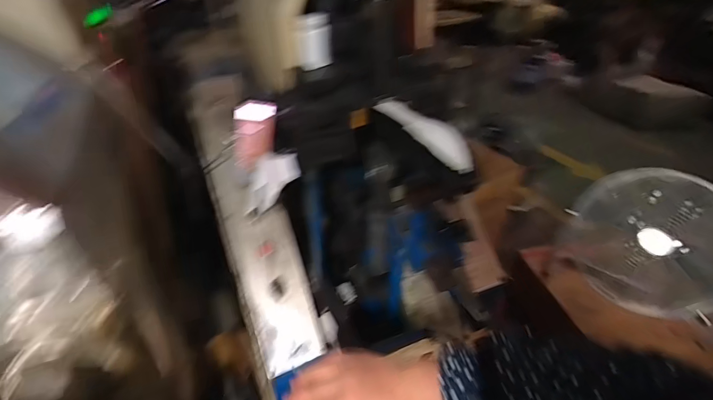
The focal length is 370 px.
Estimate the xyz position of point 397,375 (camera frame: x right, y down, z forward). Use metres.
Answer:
(0.046, 0.198, 0.417)

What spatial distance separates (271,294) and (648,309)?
141.1 centimetres

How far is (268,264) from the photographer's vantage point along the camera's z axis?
0.869 m

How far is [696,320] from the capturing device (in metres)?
1.413

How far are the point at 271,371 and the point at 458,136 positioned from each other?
0.615 meters

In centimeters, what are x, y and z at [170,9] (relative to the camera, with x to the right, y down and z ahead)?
(-86.3, -88.8, 172.6)

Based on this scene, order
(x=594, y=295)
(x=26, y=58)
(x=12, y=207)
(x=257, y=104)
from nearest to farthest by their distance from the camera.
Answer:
(x=12, y=207) → (x=26, y=58) → (x=257, y=104) → (x=594, y=295)

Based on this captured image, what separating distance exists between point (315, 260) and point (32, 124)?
613 mm

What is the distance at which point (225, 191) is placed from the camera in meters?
0.902

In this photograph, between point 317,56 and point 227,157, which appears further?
point 227,157

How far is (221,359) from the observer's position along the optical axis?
118.0 centimetres

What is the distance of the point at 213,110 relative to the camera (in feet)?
3.134

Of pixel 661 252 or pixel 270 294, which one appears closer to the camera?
pixel 270 294

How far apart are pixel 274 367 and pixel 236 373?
1.480 feet

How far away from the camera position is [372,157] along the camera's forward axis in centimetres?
79.0

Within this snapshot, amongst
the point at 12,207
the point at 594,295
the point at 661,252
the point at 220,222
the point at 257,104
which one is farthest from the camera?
the point at 594,295

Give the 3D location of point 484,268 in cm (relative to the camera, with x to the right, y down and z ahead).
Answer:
(34.1, 18.2, 99.2)

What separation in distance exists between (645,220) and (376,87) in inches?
49.97

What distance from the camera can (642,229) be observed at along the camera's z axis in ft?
4.489

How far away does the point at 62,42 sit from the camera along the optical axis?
70.4 centimetres

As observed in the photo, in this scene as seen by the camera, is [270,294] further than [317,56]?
Yes

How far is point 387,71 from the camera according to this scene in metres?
0.740

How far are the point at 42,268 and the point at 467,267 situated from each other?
901mm
